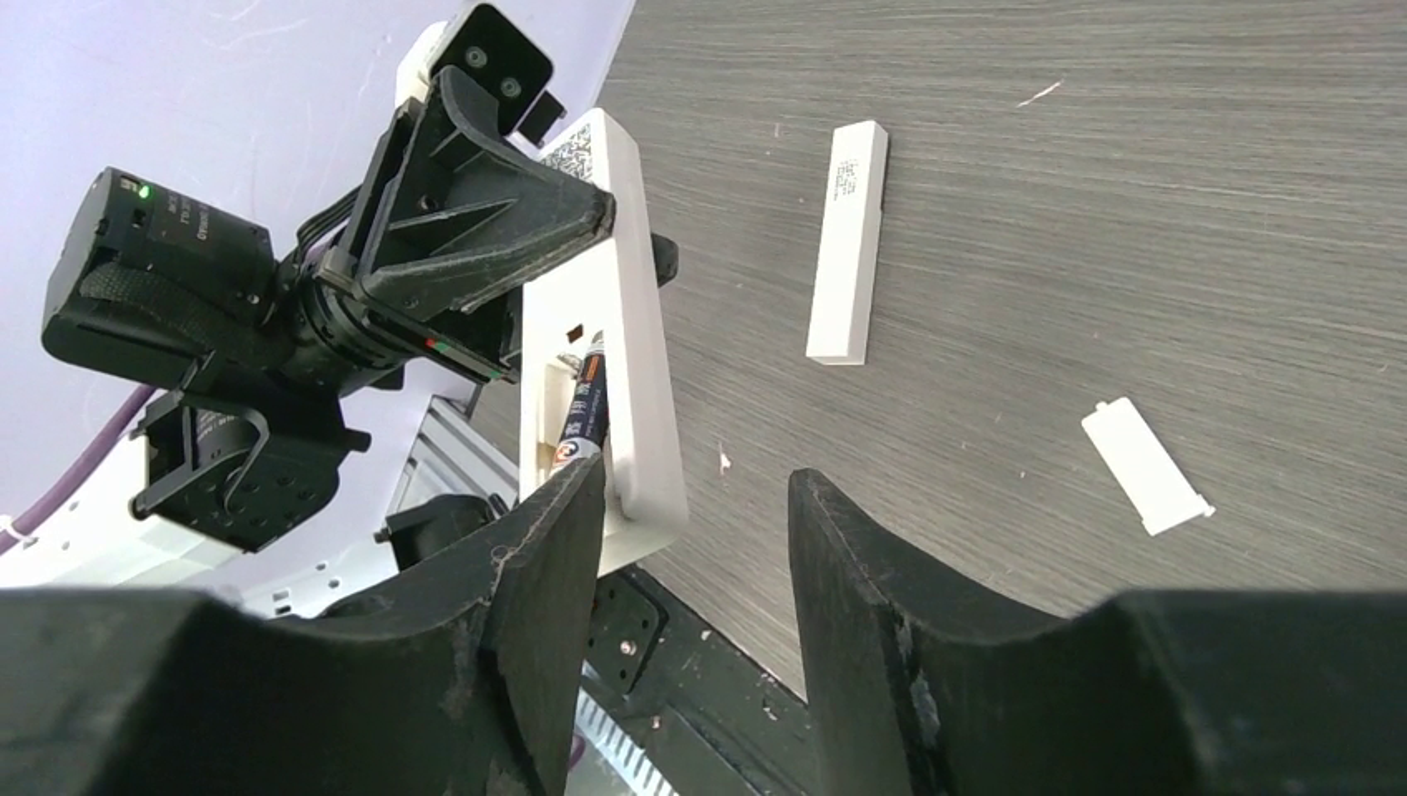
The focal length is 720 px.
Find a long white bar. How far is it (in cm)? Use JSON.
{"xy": [847, 239], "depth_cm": 43.6}
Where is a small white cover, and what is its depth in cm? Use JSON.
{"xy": [1144, 470], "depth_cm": 33.0}
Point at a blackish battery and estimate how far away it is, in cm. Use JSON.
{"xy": [586, 405], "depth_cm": 16.8}
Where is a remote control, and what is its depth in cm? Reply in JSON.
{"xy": [628, 317], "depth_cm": 17.7}
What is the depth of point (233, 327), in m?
0.27
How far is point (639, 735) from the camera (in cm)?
48.7
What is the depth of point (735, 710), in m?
0.45
